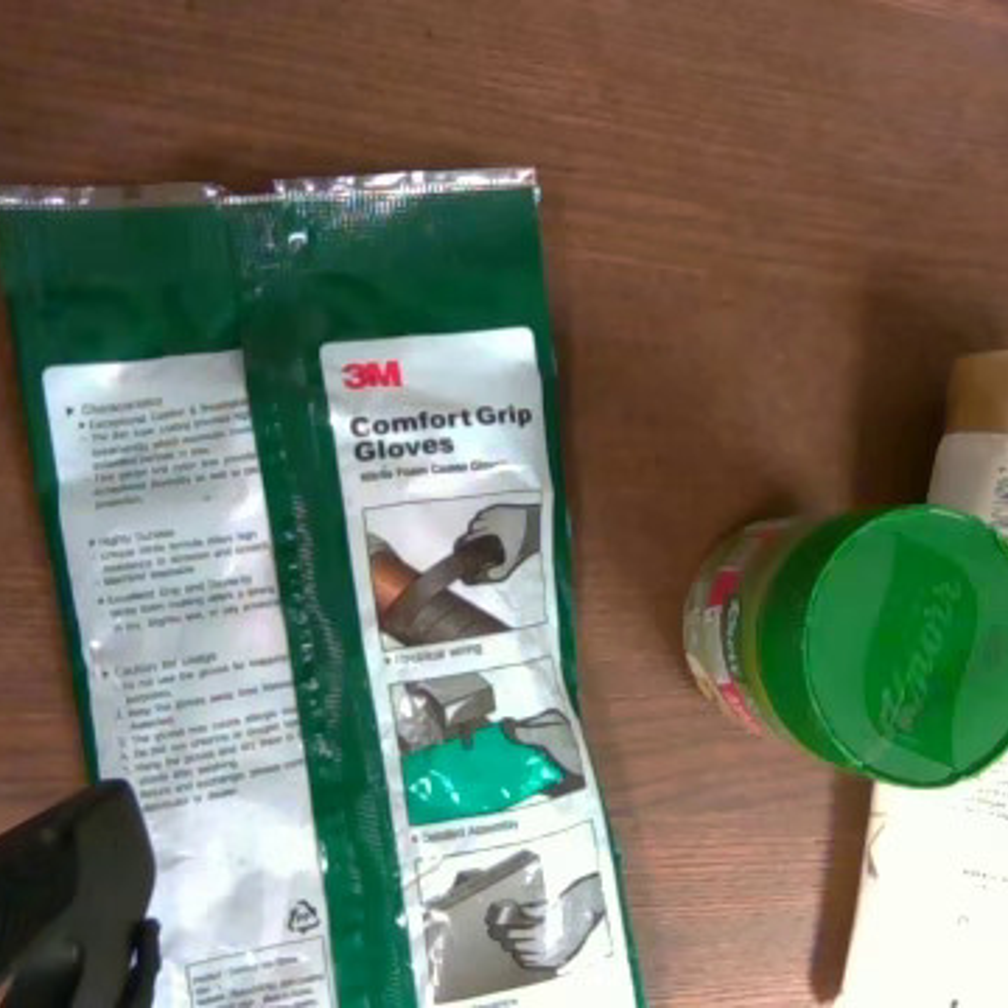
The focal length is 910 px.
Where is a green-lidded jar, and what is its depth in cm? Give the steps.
Location: (869, 634)
Edge pixels: (866, 516), (866, 774)
Span in the image = 774 - 516 = 258 px
Actual span ~ 5.8 cm
Depth = focal length * actual span / span in the image = 910 * 5.8 / 258 = 20.5 cm
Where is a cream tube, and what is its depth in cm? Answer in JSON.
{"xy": [961, 925], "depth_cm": 27.4}
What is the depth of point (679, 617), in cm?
28.5
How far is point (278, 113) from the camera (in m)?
0.266
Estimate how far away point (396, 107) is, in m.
0.274
